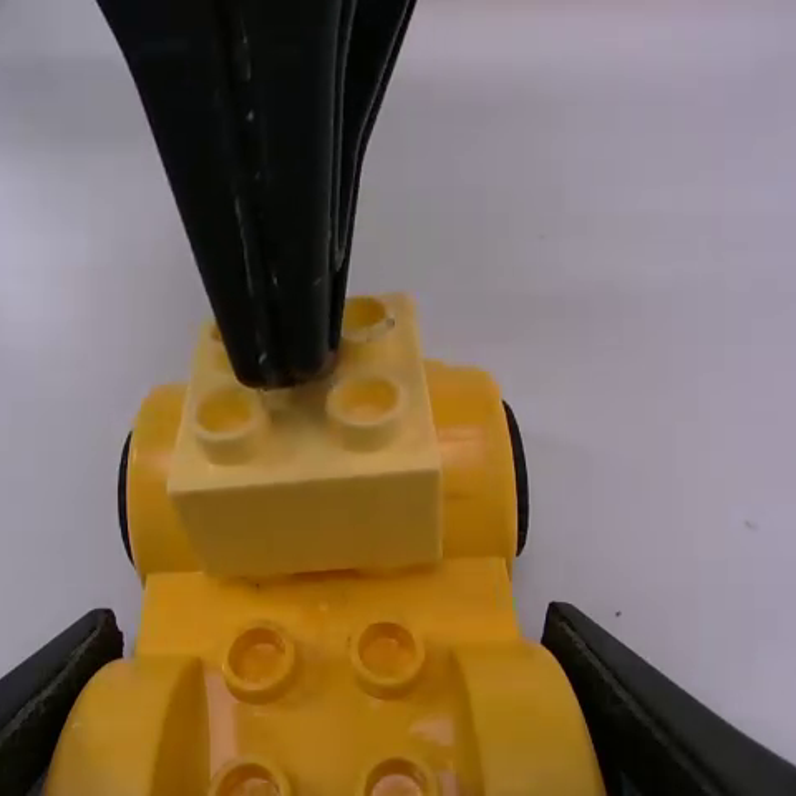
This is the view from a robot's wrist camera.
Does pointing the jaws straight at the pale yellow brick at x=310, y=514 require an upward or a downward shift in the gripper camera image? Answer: Up.
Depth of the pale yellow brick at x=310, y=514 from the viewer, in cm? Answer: 8 cm.
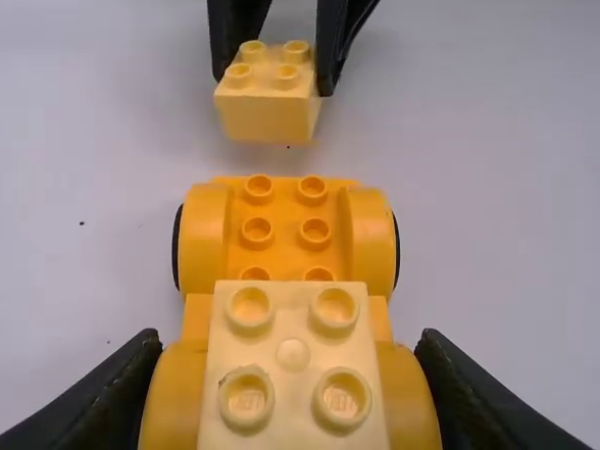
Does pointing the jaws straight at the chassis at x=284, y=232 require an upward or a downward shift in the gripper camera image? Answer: Up.
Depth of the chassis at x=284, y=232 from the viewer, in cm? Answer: 11 cm.
